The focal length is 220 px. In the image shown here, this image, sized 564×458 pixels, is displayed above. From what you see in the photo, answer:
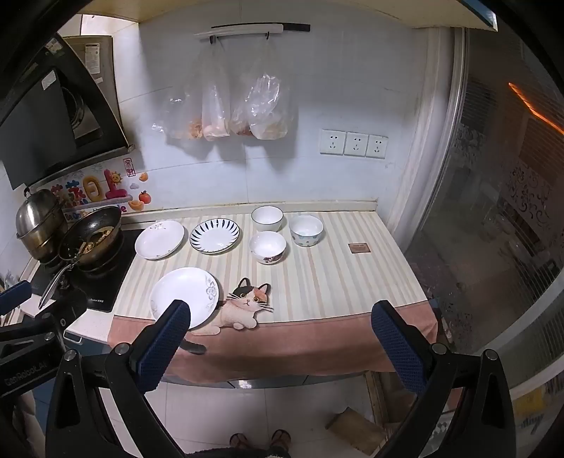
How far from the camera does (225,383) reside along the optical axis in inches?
31.62

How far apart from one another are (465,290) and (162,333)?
823 mm

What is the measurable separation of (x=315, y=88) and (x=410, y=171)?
432 mm

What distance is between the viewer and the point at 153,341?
6.9 centimetres

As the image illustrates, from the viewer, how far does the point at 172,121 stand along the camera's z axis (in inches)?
20.37

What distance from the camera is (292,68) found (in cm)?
50.2

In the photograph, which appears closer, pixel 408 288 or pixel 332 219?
pixel 408 288

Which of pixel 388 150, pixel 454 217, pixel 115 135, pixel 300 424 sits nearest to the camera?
pixel 115 135

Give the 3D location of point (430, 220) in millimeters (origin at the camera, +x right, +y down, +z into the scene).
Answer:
(569, -75, 687)

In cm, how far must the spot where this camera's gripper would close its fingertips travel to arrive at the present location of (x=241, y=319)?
43.9

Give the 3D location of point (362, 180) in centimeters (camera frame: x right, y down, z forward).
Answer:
(32.1, -23.8, 80.0)

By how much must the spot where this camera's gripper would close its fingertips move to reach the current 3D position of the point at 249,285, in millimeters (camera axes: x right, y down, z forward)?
(-92, 90, 475)

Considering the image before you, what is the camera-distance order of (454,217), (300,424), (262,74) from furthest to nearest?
(300,424) > (454,217) > (262,74)

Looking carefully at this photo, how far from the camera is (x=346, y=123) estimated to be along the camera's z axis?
640mm

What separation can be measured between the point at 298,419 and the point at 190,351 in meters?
0.844

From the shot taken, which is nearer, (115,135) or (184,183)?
(115,135)

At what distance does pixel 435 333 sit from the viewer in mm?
497

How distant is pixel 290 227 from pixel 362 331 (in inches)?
16.45

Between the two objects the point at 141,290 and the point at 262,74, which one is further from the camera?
the point at 141,290

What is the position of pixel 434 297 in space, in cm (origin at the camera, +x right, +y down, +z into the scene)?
(59.8, 22.5, 67.8)

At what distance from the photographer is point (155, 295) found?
53.6 cm

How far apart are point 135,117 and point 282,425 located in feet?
4.925

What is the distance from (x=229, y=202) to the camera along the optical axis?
2.718ft

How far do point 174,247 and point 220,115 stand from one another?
18.50 inches

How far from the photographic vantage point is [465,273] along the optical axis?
0.533m

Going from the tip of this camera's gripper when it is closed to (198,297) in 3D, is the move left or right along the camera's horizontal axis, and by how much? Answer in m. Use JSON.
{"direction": "left", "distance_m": 0.230}

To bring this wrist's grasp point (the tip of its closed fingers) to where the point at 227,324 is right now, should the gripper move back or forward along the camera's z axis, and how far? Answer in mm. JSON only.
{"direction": "forward", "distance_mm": 382}
